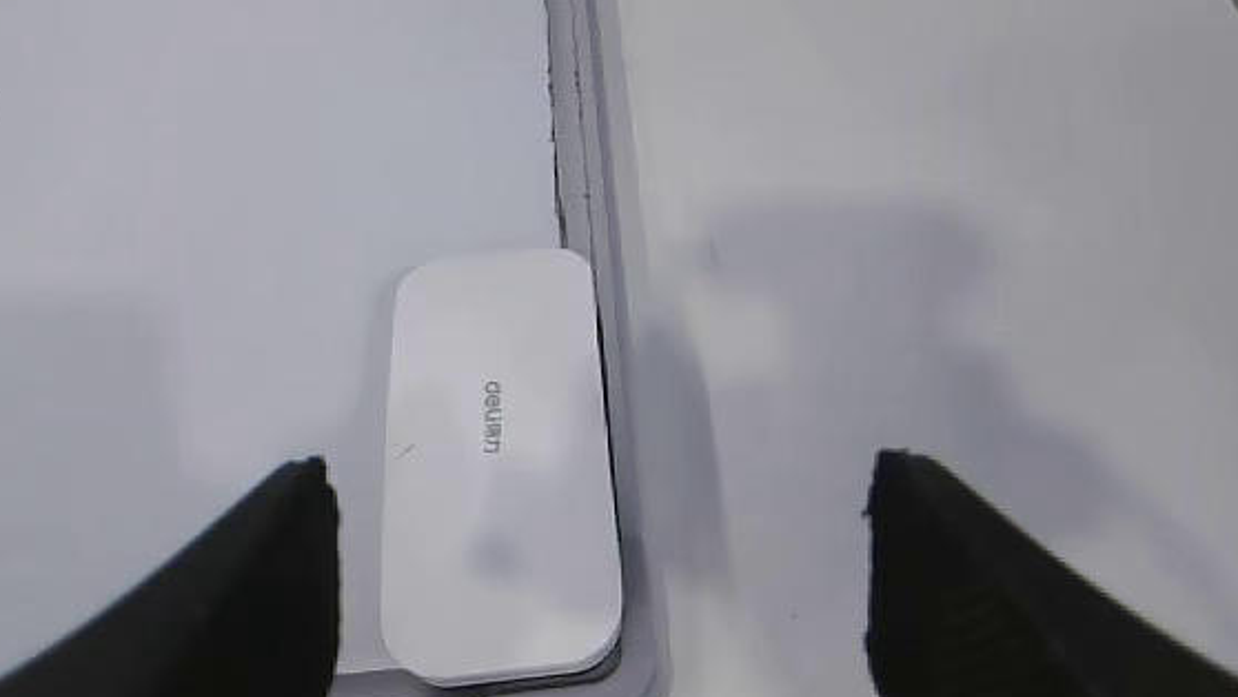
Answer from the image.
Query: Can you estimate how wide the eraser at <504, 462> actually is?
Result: 62 mm
